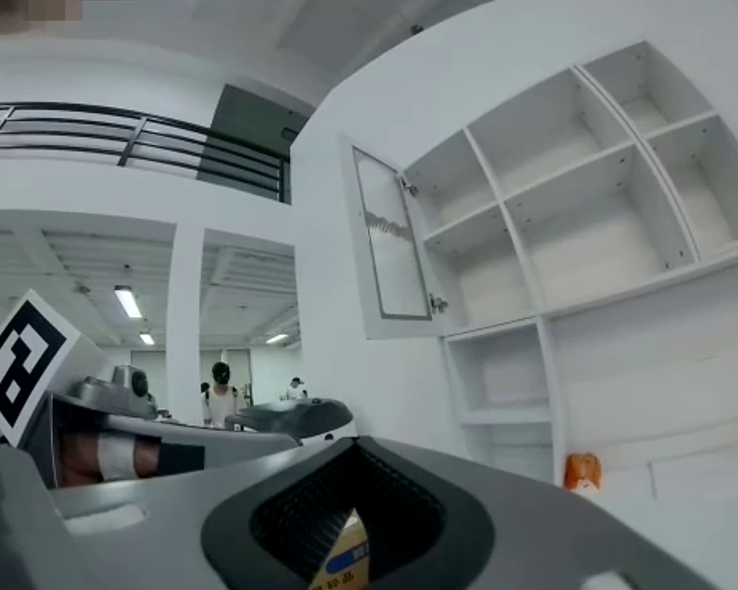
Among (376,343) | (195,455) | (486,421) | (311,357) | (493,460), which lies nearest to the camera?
(195,455)

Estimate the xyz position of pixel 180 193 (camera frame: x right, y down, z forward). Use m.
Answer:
(-1.356, -0.777, 1.454)

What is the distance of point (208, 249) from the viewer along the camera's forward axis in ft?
6.909

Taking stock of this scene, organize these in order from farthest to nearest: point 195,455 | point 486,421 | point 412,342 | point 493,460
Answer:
1. point 412,342
2. point 493,460
3. point 486,421
4. point 195,455

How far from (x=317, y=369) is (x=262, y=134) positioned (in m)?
3.968

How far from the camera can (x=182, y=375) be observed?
1169 mm

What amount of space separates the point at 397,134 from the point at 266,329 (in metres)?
4.141

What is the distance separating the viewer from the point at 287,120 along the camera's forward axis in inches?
152.04

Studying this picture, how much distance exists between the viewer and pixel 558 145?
0.657 m

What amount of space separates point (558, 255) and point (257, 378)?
16.295 feet

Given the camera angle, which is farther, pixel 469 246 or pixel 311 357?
pixel 311 357

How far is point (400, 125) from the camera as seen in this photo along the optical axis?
120.2 centimetres

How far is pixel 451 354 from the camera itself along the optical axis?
66.8cm

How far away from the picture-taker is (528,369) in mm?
679

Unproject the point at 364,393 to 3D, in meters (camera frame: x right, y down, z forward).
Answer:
(-0.024, 0.516, 1.206)

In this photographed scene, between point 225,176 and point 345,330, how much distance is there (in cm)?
185.0

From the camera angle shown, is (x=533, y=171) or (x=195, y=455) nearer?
(x=195, y=455)

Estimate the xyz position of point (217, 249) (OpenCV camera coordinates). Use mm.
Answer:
(-1474, -475, 2139)

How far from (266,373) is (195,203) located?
12.613 feet

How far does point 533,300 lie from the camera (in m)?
0.518

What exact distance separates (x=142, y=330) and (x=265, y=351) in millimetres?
2569

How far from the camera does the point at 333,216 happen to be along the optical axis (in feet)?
5.208
